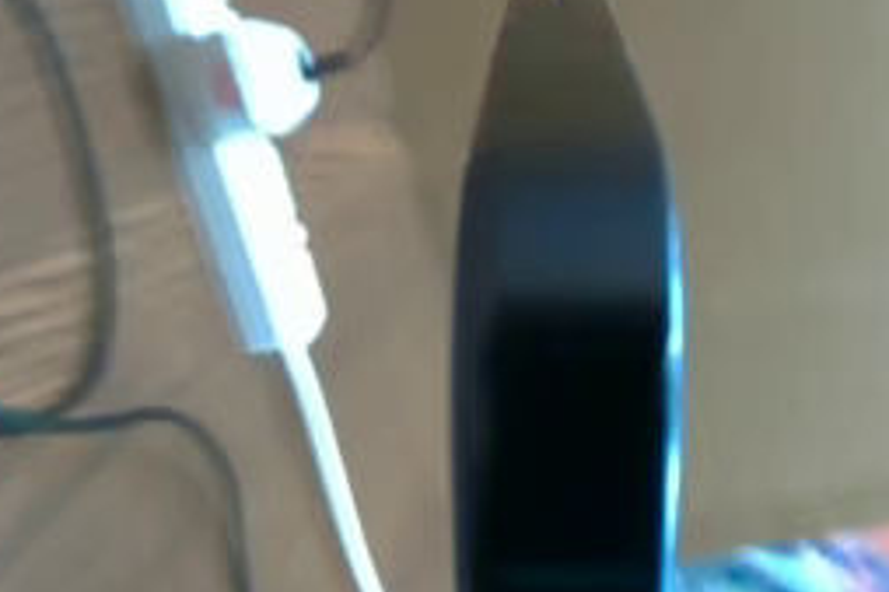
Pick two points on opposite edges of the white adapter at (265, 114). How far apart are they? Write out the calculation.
Real size ≈ 6.8 cm
Edges: (174, 143), (318, 98)
Apparent size = √((318 - 174)² + (143 - 98)²) = 151 px
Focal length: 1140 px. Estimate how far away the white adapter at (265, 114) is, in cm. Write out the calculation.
Depth = focal length · real size / apparent size = 1140 · 6.8 / 151 = 51.3 cm
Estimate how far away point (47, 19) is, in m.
0.44
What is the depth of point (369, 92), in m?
0.85
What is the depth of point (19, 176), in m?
0.40
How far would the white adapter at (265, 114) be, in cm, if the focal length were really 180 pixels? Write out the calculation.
Depth = focal length · real size / apparent size = 180 · 6.8 / 151 = 8.1 cm
